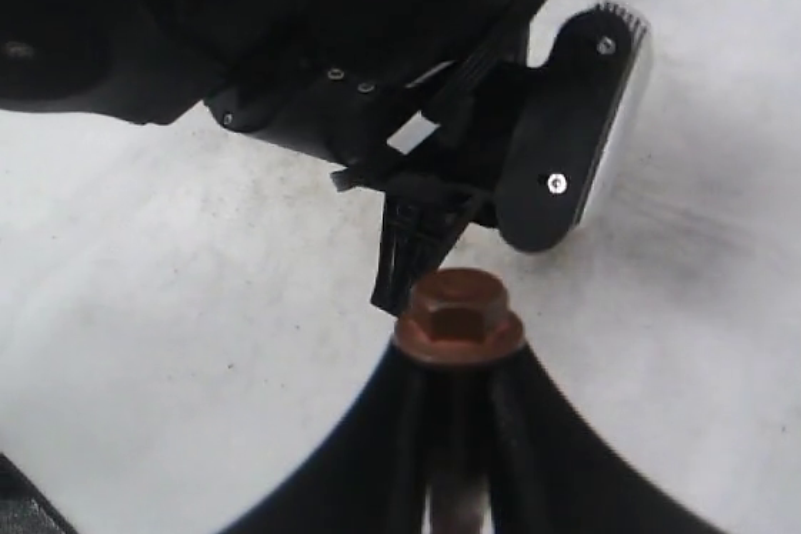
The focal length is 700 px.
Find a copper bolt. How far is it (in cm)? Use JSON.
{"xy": [459, 323], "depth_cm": 10.2}
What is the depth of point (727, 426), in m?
0.299
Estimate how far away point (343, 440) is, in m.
0.083
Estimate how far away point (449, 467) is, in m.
0.105
